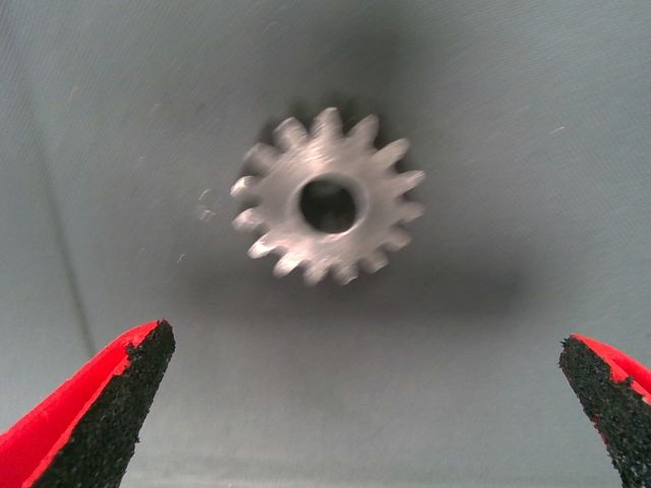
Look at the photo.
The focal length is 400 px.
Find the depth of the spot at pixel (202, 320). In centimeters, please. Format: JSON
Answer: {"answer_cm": 13.1}
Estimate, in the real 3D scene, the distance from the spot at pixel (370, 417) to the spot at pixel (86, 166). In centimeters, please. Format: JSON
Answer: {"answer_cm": 13.3}
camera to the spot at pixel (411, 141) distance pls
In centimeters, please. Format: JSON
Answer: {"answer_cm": 10.3}
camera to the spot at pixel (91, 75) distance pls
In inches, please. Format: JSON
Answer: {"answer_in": 3.7}
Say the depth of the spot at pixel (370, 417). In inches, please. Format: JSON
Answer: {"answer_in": 6.3}
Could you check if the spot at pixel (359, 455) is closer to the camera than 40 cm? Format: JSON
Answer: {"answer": true}
